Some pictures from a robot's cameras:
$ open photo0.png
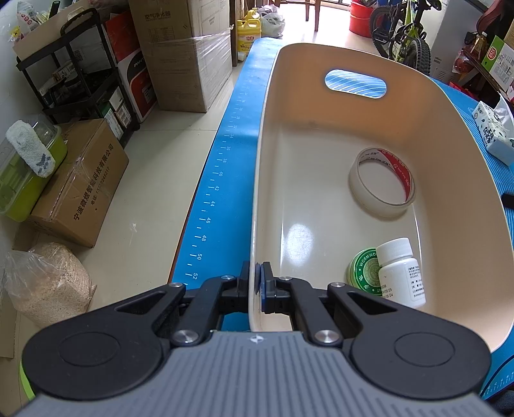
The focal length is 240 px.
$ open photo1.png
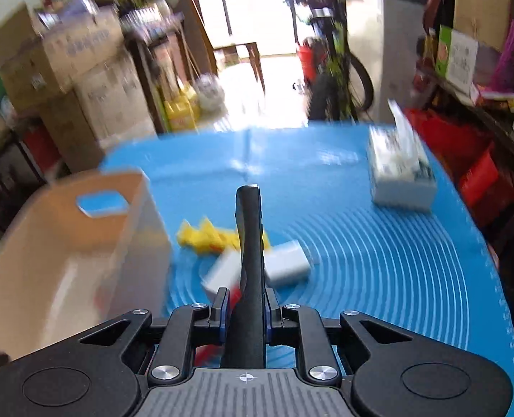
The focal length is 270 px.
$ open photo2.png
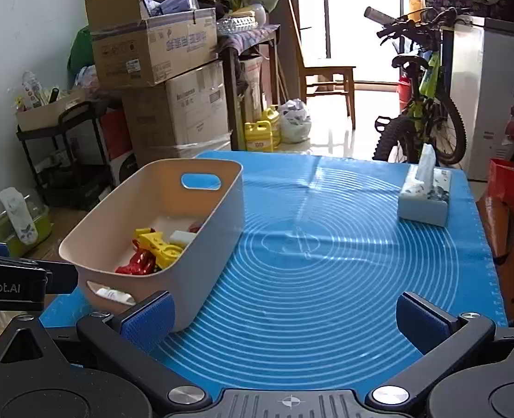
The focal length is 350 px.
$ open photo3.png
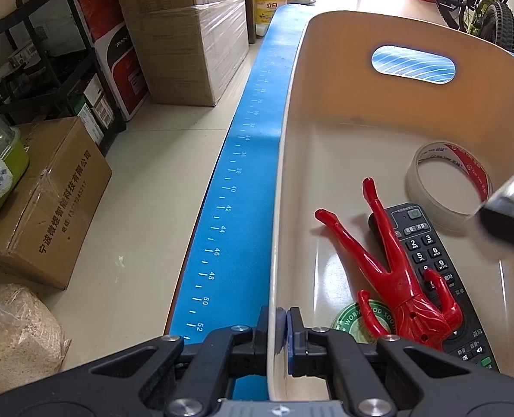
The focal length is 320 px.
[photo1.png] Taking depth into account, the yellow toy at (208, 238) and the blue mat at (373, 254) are 7.6 inches apart.
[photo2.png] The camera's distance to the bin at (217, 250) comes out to 19.0 inches.
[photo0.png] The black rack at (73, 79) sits 22.2 inches from the camera.
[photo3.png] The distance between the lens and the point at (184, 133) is 37.6 inches.
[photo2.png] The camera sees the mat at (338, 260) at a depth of 20.2 inches.
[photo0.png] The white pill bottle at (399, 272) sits 6.3 inches from the camera.
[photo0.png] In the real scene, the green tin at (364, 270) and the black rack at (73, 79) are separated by 38.5 inches, point to point.
